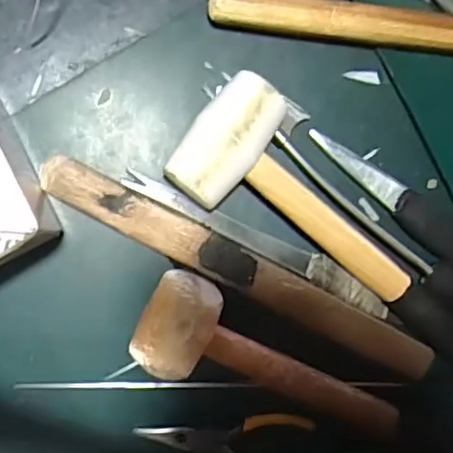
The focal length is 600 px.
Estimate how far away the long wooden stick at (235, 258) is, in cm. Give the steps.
Opposite edges: (41, 168), (429, 368)
Actual size ≈ 28.3 cm
Size in pixels = √((429 − 41)² + (368 − 168)²) = 437 px
Distance = focal length × actual size ÷ size in pixels = 600 × 28.3 ÷ 437 = 38.9 cm
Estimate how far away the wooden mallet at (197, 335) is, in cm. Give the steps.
Opposite edges: (143, 309), (395, 435)
Actual size ≈ 17.8 cm
Size in pixels = √((395 − 143)² + (435 − 309)²) = 282 px
Distance = focal length × actual size ÷ size in pixels = 600 × 17.8 ÷ 282 = 37.9 cm
